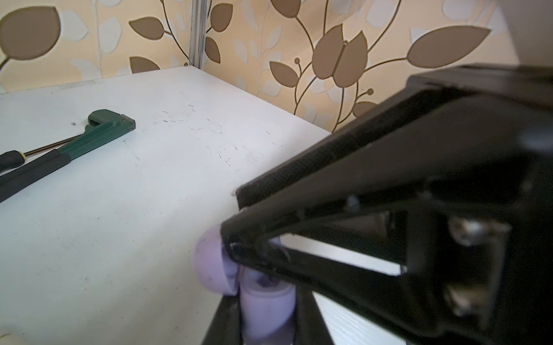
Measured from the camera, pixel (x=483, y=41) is 49 cm away.
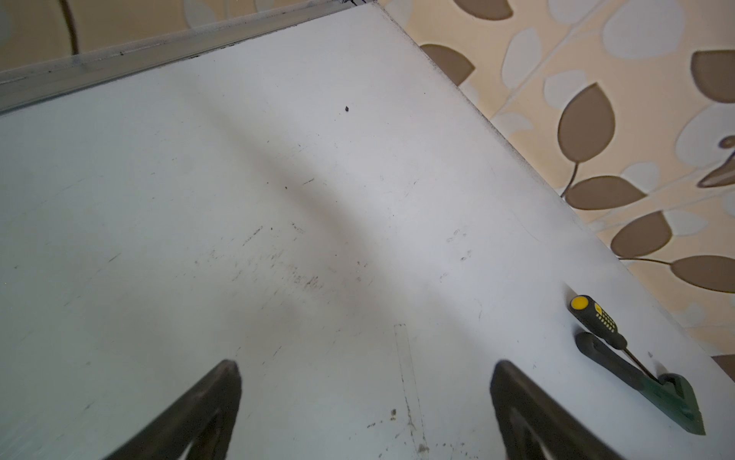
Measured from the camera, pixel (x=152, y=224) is 17 cm away.
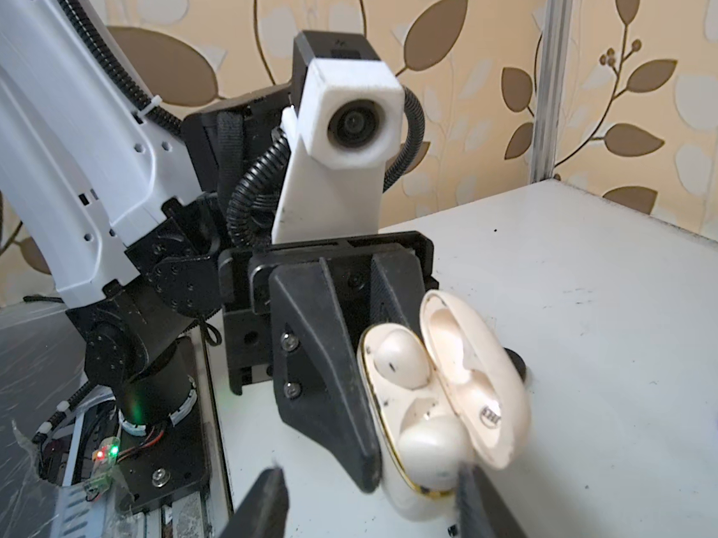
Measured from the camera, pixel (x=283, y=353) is 18 cm away.
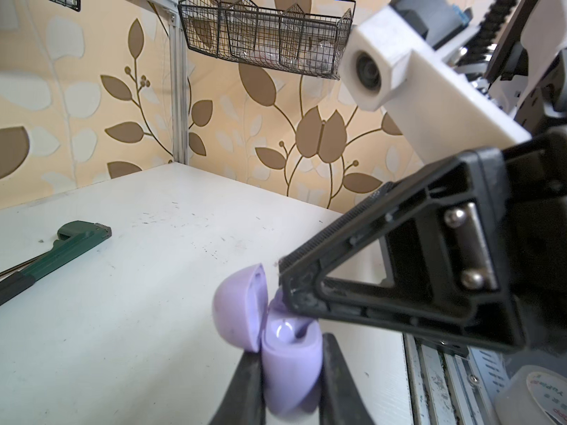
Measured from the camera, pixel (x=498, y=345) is 8 cm away.
